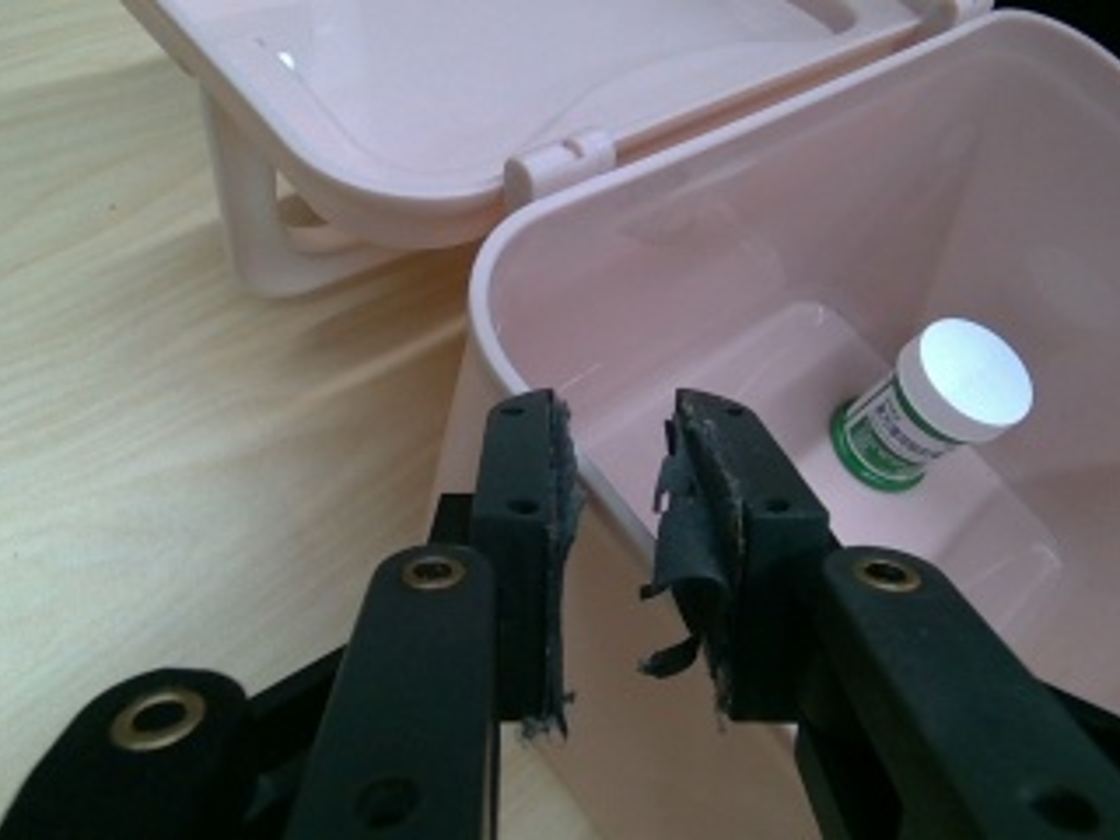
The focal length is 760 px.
With only leftward moves allowed in the camera's view, which of the lid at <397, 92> or the white cap at <964, 372> should be moved to close the gap between them?
(A) the white cap (B) the lid
(A) the white cap
Would it be a mistake to describe the lid as being to the right of the white cap at <964, 372> in this photo?
(A) yes (B) no
(A) yes
